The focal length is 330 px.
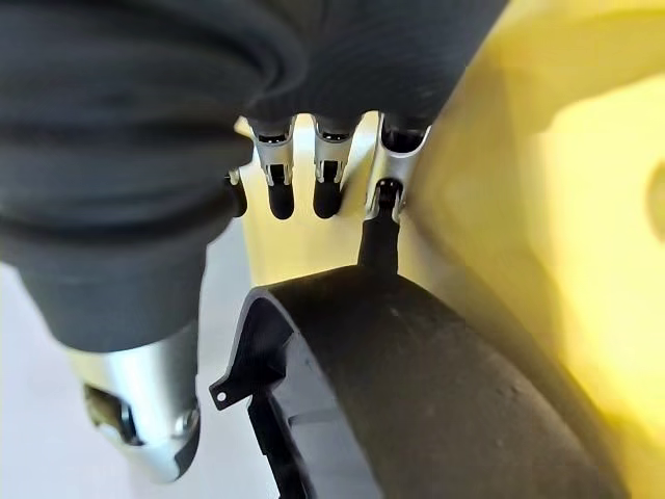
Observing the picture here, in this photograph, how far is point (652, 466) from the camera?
92mm

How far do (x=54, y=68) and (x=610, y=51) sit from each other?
0.119 metres

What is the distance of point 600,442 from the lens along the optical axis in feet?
0.337

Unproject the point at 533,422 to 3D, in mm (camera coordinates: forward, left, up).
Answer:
(79, -52, -38)

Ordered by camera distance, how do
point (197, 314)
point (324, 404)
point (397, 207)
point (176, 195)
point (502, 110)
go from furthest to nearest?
1. point (324, 404)
2. point (397, 207)
3. point (502, 110)
4. point (197, 314)
5. point (176, 195)

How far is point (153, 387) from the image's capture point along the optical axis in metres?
0.074

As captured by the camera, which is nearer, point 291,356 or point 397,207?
point 397,207

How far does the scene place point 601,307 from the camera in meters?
0.097

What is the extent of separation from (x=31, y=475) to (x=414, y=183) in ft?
2.297

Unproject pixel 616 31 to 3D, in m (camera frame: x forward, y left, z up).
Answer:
(0.080, -0.075, 0.059)

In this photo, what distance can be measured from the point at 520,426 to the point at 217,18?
3.91 inches

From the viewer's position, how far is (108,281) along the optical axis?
55 millimetres

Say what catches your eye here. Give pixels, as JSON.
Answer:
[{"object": "yellow wall", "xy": [581, 208]}]

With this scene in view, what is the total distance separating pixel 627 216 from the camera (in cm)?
8.8

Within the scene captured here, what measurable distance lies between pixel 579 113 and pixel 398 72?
59mm

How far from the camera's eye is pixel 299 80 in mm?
69

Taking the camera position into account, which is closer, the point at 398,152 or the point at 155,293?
the point at 155,293

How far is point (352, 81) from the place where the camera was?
7.4 cm
